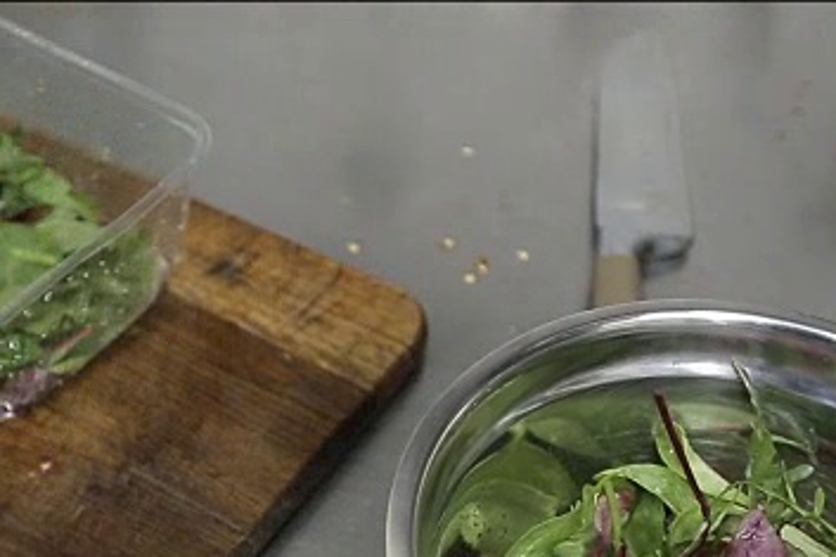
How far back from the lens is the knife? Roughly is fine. Roughly 1.19 meters.
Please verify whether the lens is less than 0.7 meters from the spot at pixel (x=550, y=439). No.
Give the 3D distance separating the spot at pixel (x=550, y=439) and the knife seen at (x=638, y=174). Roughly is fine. Roughly 0.22 meters.
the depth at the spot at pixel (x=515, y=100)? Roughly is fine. Roughly 1.27 meters.
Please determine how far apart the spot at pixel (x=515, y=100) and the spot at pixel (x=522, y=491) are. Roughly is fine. Roughly 0.33 meters.
